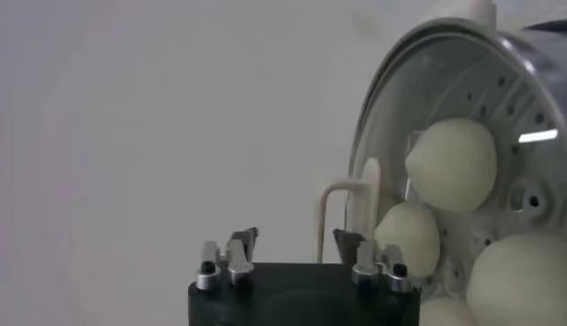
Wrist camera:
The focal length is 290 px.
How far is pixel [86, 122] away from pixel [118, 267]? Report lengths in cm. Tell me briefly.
28.0 cm

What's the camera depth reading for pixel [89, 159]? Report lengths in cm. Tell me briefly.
About 55.0 cm.

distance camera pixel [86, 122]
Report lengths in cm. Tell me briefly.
Its depth is about 55.3 cm.

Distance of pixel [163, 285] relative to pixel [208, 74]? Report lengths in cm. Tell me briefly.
Looks like 40.9 cm.

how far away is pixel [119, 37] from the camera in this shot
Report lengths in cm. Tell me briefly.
55.9 cm or so.

